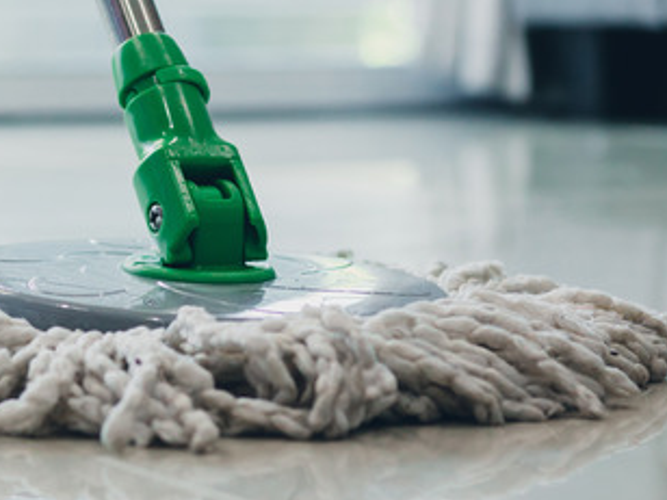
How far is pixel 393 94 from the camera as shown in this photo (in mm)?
2823

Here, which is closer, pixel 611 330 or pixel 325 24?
pixel 611 330

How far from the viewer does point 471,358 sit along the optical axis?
2.15 feet

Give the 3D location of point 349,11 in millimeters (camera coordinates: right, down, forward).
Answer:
(25, -370, 2876)

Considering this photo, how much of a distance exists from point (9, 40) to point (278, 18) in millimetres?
446

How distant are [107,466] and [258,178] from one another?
107 centimetres

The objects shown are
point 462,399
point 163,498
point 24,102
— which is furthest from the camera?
point 24,102

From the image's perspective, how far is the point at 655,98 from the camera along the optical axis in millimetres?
2672

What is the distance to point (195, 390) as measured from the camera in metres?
0.61

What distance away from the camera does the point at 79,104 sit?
2523 mm

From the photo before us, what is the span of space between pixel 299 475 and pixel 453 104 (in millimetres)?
2327

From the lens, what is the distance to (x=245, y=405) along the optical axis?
603 millimetres

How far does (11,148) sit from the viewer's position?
1.97m

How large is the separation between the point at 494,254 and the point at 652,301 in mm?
172

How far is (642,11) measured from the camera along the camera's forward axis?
2460mm

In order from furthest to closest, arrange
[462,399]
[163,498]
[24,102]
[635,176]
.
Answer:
[24,102], [635,176], [462,399], [163,498]

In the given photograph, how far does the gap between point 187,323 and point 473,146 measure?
1465mm

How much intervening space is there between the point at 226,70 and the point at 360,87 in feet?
0.73

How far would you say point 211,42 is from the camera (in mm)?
2722

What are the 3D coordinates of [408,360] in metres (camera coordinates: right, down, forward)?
(0.03, 0.04, 0.63)

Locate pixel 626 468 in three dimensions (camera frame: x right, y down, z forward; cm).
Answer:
(9, 7, 59)

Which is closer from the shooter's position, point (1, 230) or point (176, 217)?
point (176, 217)

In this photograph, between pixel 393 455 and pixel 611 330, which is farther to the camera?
pixel 611 330
